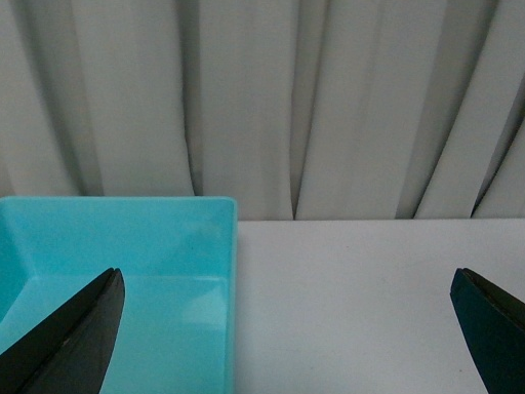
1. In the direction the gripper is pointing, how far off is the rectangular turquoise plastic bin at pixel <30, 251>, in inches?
10.3 inches
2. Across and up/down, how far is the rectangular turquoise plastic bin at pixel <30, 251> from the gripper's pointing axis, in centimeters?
23.7 centimeters left / 20.8 centimeters down
